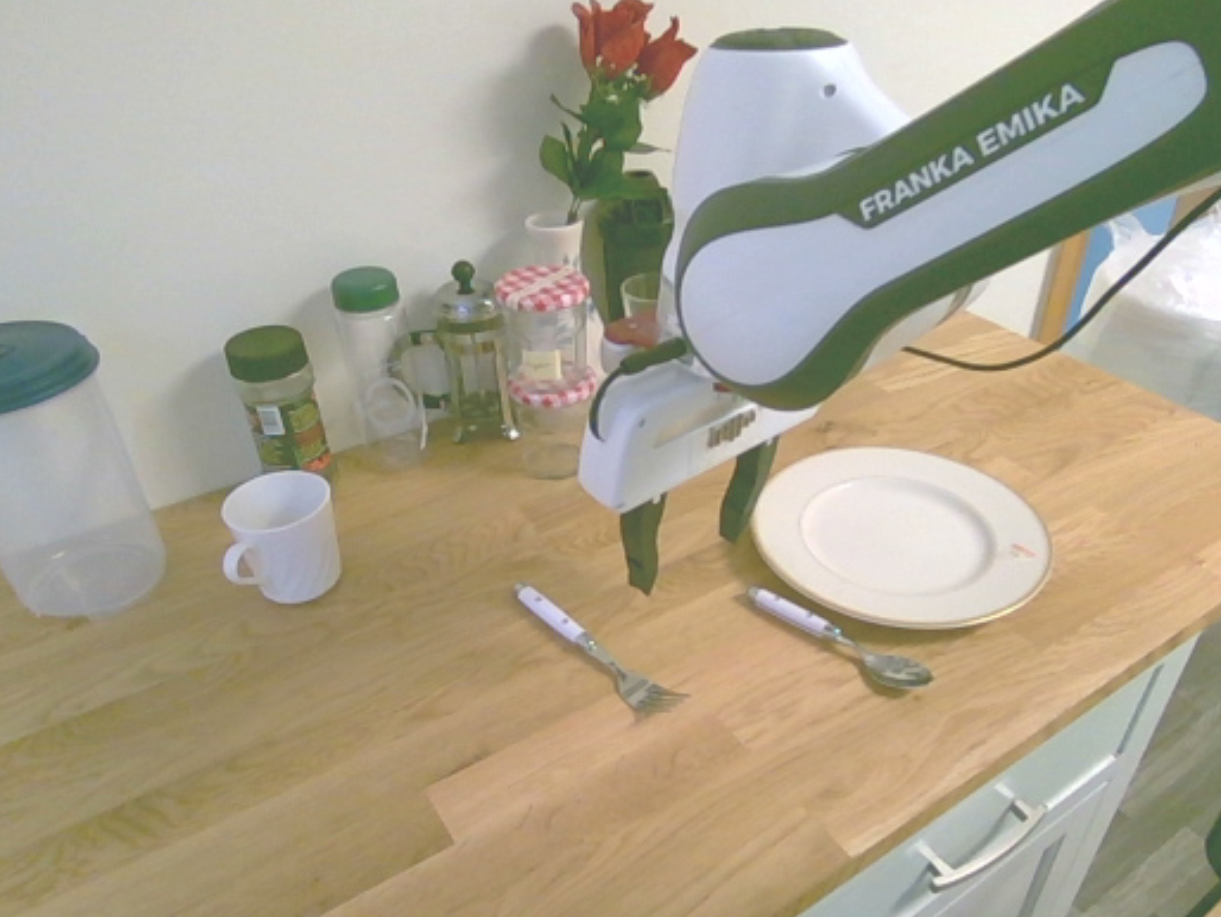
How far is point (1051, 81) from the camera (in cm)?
29.4
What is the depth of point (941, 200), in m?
0.33
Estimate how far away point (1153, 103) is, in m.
0.28
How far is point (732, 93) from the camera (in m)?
0.44
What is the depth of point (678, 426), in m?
0.55
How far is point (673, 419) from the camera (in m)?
0.55
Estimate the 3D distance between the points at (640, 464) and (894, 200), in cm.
24.3
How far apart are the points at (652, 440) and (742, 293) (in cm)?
17.5
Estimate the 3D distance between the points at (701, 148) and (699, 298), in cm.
11.6
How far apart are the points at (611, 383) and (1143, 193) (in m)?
0.28
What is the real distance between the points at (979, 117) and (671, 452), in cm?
28.2
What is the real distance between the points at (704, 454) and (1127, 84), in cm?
33.2
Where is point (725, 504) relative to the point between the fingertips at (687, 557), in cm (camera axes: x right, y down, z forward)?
2.8, -3.8, 0.8
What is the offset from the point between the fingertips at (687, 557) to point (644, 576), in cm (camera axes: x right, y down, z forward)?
-3.1, 1.2, -4.1
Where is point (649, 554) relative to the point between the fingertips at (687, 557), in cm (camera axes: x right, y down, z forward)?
-2.8, -0.4, -6.0
